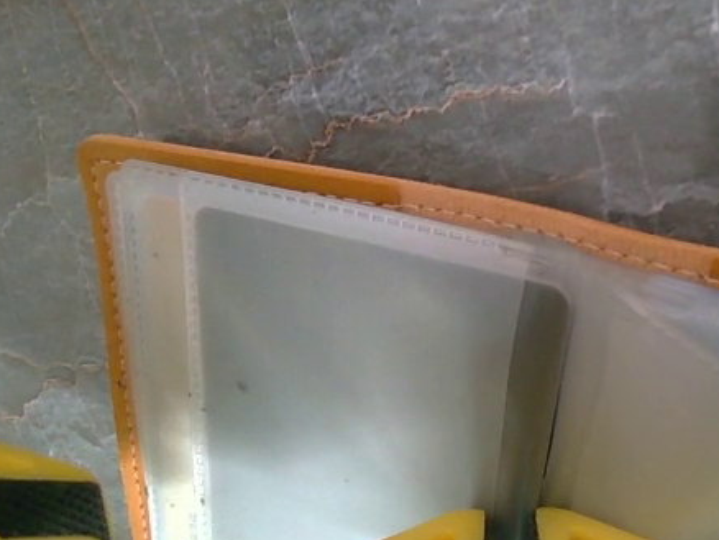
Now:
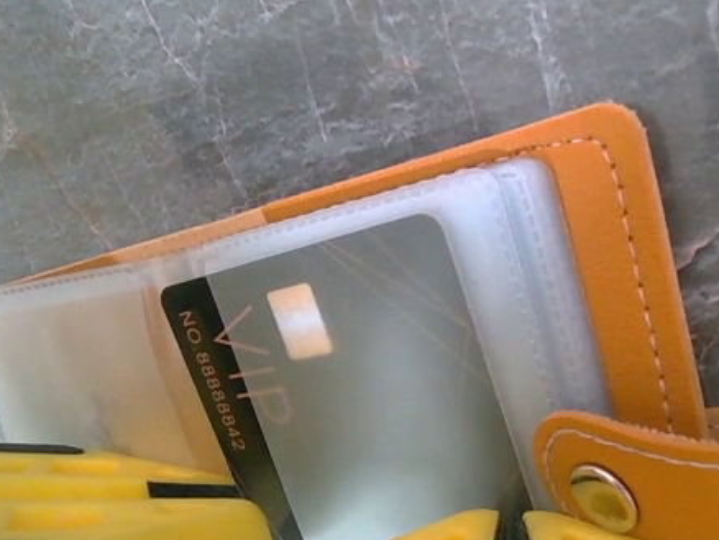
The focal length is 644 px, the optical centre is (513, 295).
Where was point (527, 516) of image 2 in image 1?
moved
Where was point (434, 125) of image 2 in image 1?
out of view
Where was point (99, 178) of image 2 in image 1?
[130, 24]
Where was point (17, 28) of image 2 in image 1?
out of view
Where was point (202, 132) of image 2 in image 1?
out of view
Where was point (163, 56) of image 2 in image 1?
out of view
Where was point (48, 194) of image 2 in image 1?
[65, 38]
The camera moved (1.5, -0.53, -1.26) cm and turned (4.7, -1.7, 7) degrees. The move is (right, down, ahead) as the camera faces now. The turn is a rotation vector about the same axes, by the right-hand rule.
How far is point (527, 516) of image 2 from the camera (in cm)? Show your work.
In image 1: it moved, so can't triangulate
Depth ≈ 8.6 cm
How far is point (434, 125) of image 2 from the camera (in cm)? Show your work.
In image 1: out of view, so can't triangulate
Depth ≈ 9.0 cm
